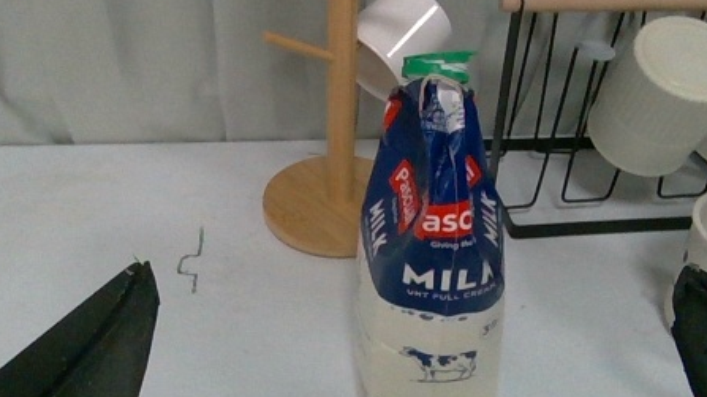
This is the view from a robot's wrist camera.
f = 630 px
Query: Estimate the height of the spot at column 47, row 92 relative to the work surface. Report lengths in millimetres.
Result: 64 millimeters
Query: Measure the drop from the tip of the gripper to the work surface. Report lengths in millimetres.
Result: 256 millimeters
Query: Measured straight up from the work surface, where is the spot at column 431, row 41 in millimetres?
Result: 140 millimeters
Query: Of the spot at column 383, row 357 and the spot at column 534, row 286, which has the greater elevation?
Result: The spot at column 383, row 357
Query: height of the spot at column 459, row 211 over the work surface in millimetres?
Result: 163 millimeters
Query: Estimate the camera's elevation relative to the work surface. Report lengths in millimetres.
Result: 327 millimeters
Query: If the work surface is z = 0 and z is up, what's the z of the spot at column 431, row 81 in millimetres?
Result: 207 millimeters
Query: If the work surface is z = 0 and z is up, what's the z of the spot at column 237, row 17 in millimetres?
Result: 139 millimeters
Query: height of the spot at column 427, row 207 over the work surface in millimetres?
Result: 164 millimeters
